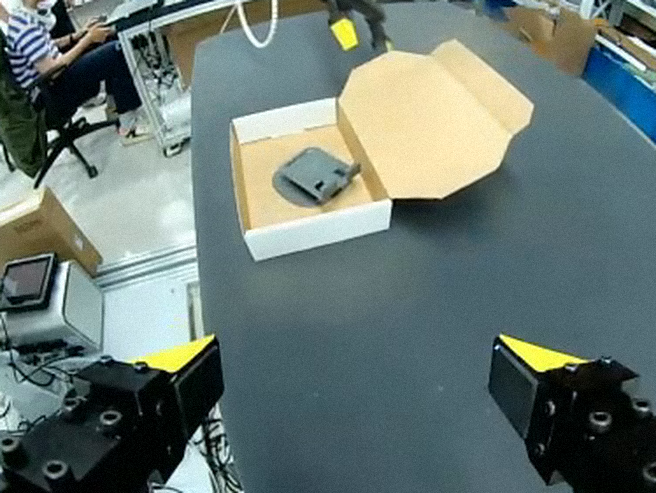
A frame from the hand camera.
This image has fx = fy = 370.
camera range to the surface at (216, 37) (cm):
74.4
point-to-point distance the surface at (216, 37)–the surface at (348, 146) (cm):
55.3
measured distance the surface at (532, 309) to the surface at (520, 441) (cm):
12.3
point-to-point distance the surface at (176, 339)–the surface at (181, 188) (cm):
76.3
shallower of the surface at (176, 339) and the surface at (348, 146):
surface at (348, 146)
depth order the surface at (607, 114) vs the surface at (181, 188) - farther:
surface at (181, 188)
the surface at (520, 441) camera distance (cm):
23.3
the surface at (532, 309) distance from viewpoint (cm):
29.9
